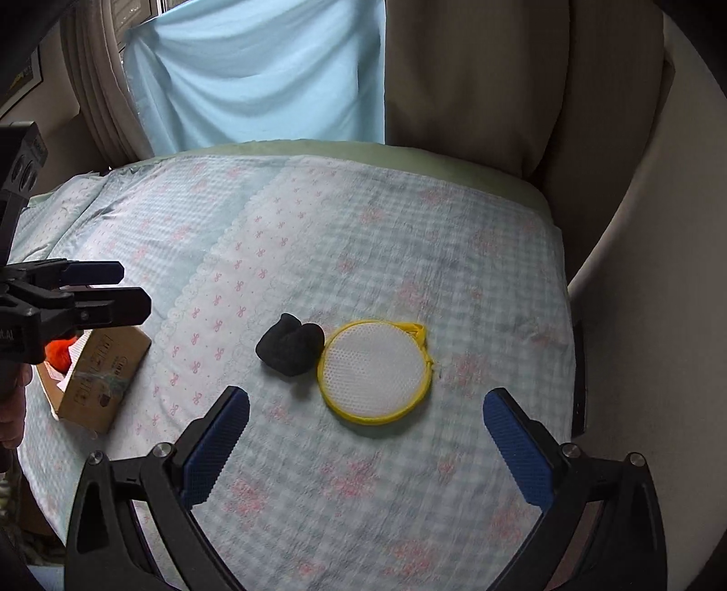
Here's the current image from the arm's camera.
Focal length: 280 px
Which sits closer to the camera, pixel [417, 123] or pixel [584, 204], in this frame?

pixel [584, 204]

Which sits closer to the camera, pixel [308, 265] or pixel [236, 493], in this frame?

pixel [236, 493]

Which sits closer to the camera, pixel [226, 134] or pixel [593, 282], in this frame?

pixel [593, 282]

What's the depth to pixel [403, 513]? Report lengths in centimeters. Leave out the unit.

20.2

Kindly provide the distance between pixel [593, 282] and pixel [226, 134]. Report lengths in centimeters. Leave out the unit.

131.4

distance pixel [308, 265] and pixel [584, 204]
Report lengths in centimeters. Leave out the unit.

57.0

